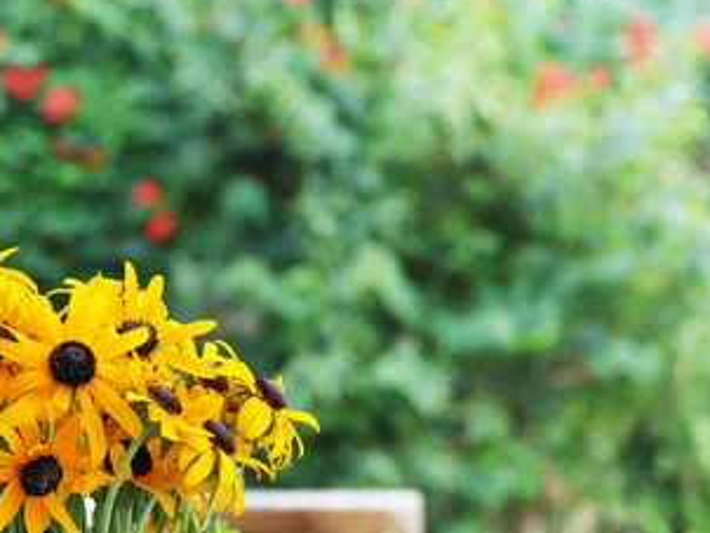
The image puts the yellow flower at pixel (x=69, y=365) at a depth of 1.4 metres.
